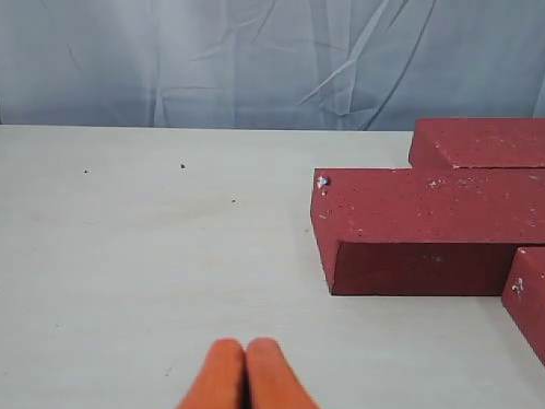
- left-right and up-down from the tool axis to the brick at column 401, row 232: 117 mm to the right / 62 mm down
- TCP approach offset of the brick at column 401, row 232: 269 mm
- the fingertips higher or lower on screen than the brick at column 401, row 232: lower
